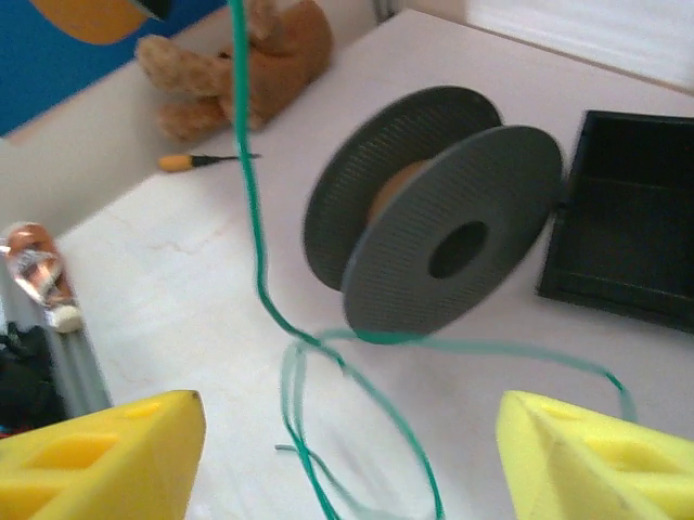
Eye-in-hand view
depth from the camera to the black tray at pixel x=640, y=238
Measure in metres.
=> Approximately 0.392 metres.
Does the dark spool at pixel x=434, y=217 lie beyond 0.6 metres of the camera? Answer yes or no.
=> No.
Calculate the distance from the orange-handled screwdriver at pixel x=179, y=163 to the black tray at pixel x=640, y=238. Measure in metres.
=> Approximately 0.584 metres.
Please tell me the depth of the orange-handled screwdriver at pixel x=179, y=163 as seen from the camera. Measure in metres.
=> Approximately 0.629 metres.
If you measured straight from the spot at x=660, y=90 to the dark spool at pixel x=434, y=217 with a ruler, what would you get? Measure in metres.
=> Approximately 0.423 metres.
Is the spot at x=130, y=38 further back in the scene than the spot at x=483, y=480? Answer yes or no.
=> Yes.
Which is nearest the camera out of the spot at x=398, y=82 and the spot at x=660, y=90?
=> The spot at x=660, y=90.
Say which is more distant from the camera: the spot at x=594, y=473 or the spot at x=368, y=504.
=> The spot at x=368, y=504.
